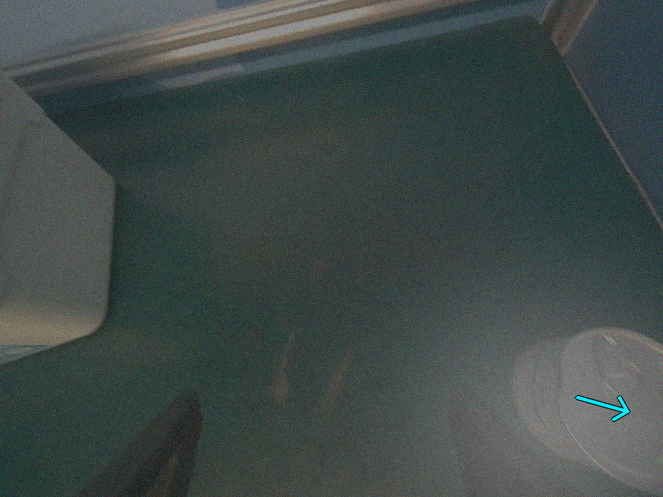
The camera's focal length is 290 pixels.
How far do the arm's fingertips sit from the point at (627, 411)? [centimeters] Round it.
Around 19 cm to the point at (627, 411).
